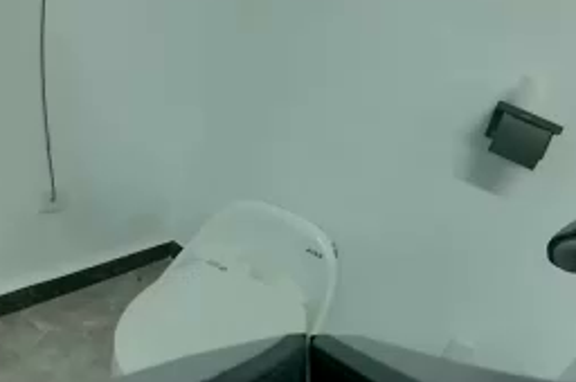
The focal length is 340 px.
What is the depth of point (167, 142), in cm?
130.8
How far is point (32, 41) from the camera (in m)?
0.723
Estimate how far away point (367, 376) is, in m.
0.075
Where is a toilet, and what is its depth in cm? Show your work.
Location: (232, 275)
Endpoints: (134, 299), (336, 254)
Apparent size = sqrt((336 - 134)**2 + (299 - 254)**2) = 207 px
Real size ~ 51.2 cm
Depth = focal length * real size / apparent size = 340 * 51.2 / 207 = 84.1 cm
